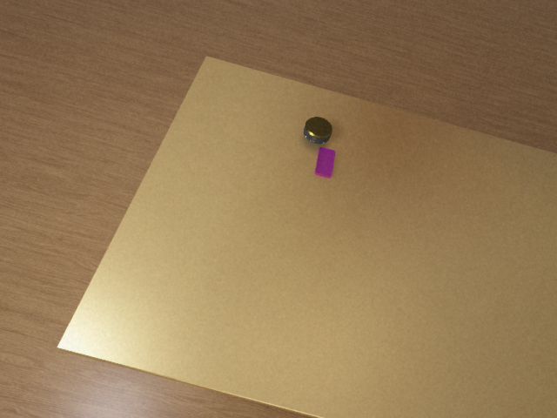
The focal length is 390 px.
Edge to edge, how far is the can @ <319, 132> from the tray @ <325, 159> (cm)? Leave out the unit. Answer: 1.6
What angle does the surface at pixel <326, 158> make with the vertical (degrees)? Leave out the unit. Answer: 90
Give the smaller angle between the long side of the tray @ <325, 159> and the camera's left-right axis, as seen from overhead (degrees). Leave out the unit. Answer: 79
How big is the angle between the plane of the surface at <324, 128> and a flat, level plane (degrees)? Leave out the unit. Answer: 0
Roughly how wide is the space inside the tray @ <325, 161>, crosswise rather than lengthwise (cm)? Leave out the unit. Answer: 4.6
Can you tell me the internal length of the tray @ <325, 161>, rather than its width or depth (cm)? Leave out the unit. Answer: 9.6
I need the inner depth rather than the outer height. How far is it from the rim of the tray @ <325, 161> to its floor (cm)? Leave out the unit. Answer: 0.8
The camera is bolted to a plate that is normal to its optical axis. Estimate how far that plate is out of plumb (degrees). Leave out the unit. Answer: 58
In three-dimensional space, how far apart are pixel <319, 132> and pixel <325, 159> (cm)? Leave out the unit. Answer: 8.3
